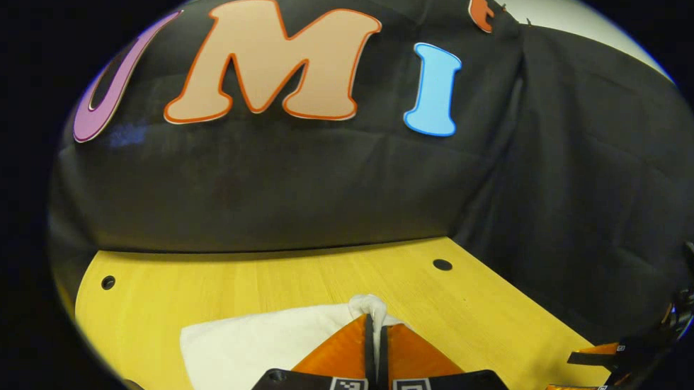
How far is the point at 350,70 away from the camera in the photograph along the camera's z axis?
361 mm

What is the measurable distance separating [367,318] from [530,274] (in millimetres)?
827

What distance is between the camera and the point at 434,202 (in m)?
0.587

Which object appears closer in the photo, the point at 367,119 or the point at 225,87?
the point at 225,87

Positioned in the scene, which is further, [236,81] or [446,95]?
[446,95]

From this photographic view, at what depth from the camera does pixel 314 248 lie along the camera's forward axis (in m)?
0.537

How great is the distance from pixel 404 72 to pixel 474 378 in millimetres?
519

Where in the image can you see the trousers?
(246, 347)

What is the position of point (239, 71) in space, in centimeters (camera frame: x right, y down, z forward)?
(-18.6, -23.4, 29.1)

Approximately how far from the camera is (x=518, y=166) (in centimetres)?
62.8

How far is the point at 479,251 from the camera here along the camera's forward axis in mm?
753

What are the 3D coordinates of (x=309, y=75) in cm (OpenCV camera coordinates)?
(-7.3, -23.5, 33.9)

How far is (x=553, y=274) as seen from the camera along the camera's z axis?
503 mm

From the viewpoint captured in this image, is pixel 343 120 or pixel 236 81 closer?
pixel 236 81

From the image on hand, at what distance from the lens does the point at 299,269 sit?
0.459 meters

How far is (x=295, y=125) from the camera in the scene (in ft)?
1.255

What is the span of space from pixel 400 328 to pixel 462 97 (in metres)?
0.593

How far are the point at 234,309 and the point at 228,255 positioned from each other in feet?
0.592
